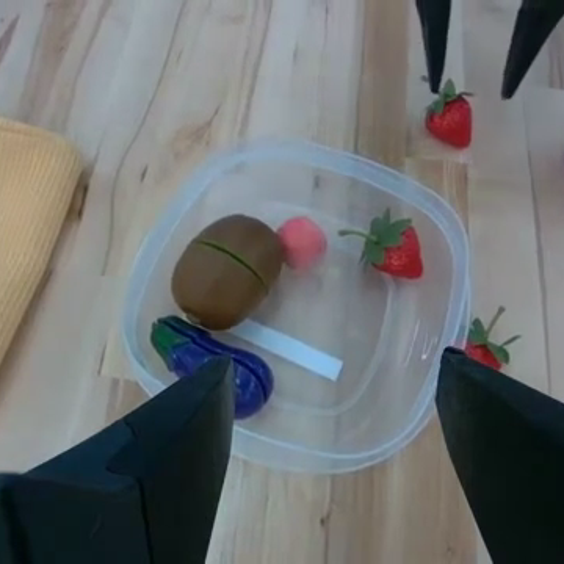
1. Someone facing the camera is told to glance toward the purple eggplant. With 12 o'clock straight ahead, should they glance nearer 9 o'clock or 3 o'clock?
3 o'clock.
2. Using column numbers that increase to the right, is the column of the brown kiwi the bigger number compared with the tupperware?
No.
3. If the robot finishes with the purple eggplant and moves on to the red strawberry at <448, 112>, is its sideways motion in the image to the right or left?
Right.
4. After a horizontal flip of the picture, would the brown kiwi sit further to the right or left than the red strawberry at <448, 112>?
Right.
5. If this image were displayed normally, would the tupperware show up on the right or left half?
Right.
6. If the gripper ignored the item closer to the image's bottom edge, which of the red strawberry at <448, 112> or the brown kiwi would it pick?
The red strawberry.
